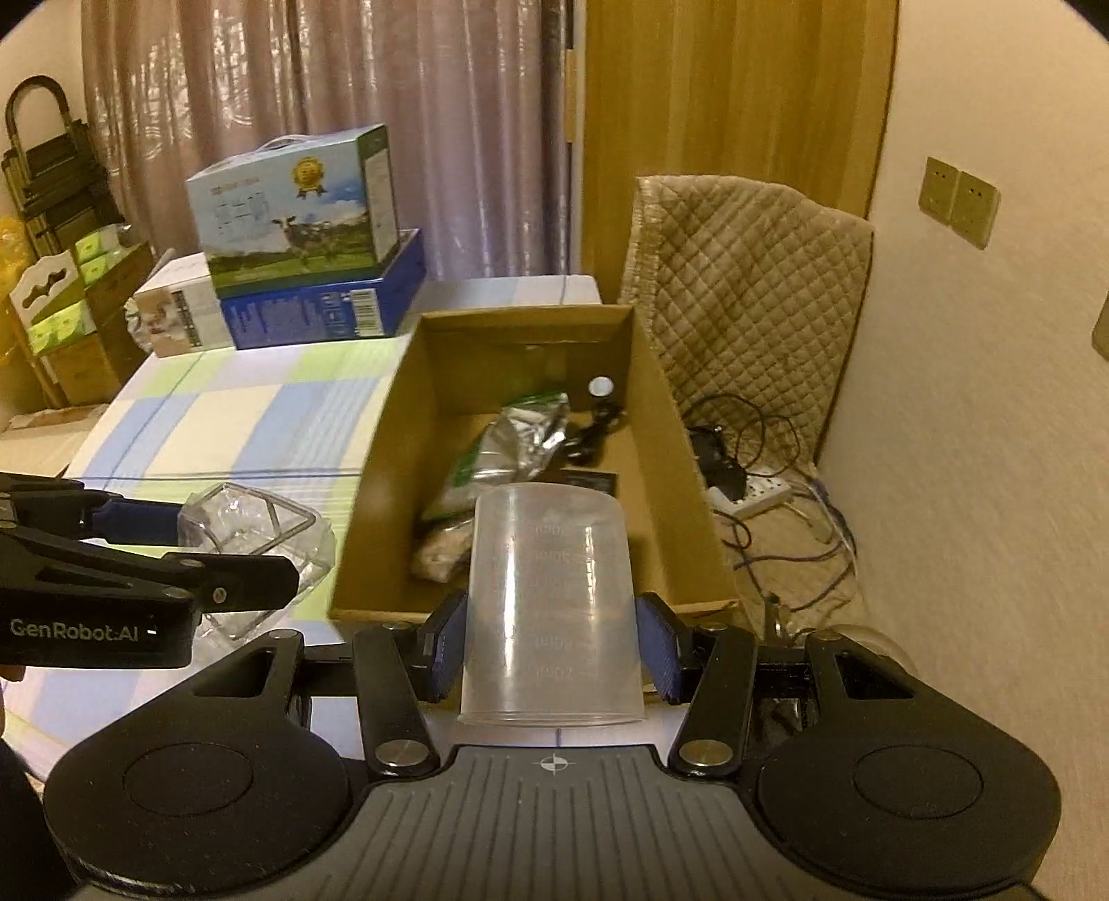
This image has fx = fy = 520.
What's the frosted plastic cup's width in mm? That'd be about 43 millimeters.
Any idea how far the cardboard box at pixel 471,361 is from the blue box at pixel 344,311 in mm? They're about 276 millimeters apart.
